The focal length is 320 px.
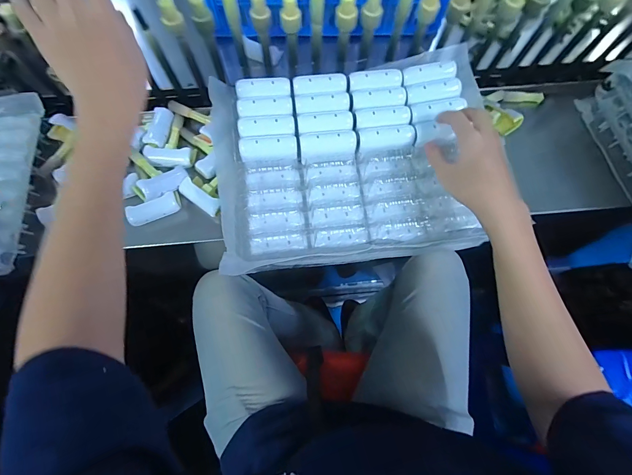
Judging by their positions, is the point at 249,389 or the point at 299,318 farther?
the point at 299,318

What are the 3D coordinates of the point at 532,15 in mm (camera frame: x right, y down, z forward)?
(320, -327, 474)

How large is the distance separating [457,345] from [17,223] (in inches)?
29.39

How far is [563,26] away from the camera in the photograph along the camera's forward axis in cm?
50.1

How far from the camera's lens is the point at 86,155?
30.0 centimetres

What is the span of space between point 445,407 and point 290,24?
60.2 cm

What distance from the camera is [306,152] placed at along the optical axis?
0.442m

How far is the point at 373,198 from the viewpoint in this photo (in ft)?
1.453

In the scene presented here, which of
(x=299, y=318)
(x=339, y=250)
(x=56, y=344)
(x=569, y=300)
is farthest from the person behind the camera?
(x=569, y=300)

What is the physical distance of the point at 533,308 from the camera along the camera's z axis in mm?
338

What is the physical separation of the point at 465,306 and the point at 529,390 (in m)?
0.272

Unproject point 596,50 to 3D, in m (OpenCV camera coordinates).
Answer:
(0.470, -0.314, 0.538)

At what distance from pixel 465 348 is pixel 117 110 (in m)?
0.630

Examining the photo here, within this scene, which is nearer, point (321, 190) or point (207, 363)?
point (321, 190)

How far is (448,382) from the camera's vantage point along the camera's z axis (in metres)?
0.577

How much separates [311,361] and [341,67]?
0.489 meters

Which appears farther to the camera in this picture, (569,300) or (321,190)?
(569,300)

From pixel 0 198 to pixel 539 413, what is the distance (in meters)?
0.770

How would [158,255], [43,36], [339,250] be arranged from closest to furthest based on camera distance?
1. [43,36]
2. [339,250]
3. [158,255]

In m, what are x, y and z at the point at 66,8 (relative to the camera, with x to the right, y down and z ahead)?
(-0.228, -0.209, 0.294)

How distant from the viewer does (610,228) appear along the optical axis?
1.075m

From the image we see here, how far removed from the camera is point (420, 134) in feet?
1.487

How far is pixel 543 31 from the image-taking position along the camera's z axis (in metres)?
0.508
